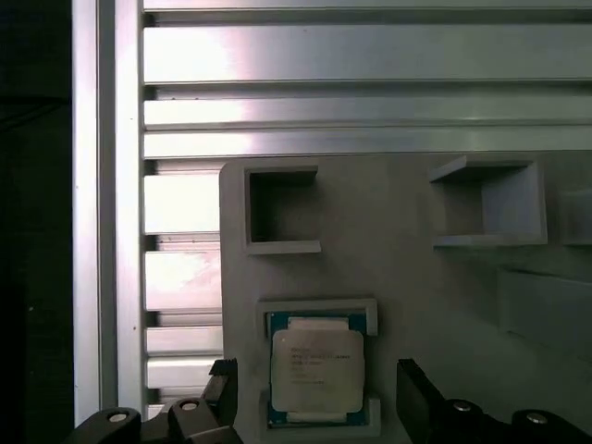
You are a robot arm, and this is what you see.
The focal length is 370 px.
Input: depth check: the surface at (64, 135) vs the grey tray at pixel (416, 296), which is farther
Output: surface at (64, 135)
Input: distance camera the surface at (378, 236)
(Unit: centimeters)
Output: 18.8
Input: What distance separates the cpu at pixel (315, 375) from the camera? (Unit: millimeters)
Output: 169
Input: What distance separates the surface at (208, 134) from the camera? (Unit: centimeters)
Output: 19.5
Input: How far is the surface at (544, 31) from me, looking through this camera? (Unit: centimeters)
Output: 19.9
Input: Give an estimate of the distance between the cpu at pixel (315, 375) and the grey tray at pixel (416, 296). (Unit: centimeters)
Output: 6.4
